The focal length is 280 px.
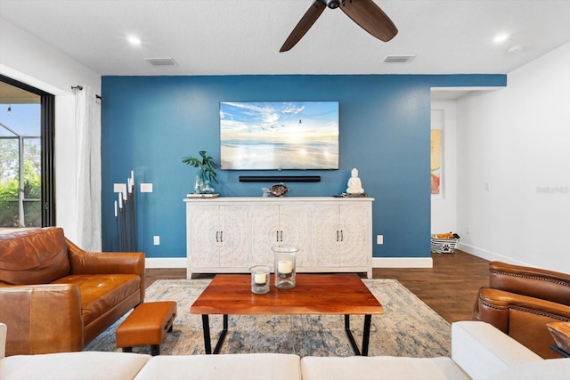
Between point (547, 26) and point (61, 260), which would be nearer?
point (61, 260)

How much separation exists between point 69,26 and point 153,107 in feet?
4.36

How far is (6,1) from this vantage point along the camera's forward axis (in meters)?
2.27

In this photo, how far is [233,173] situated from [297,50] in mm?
1781

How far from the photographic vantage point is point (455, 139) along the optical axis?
4.89 metres

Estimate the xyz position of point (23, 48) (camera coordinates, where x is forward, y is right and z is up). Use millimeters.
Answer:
(2729, -2564, 1389)

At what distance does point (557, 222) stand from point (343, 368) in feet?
12.2

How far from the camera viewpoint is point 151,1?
7.50 ft

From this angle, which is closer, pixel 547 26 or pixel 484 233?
pixel 547 26

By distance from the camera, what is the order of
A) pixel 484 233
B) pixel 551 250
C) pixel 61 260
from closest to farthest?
pixel 61 260 < pixel 551 250 < pixel 484 233

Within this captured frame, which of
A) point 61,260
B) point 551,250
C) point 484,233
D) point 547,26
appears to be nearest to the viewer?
point 61,260

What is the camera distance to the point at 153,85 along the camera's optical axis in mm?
3896

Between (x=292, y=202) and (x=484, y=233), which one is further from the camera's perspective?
(x=484, y=233)

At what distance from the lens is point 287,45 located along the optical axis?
87.8 inches

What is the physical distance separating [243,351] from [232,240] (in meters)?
1.68

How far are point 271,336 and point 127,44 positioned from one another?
10.6ft

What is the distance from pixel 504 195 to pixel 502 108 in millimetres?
1236

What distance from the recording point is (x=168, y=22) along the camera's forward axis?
2590 mm

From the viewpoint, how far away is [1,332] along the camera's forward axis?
102 centimetres

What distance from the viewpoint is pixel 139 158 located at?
12.8 ft

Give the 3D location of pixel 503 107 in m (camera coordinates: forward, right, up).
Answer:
(3.92, 3.08, 1.17)

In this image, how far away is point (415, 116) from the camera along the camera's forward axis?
153 inches

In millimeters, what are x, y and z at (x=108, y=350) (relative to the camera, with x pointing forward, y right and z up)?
(1918, -1219, -1105)
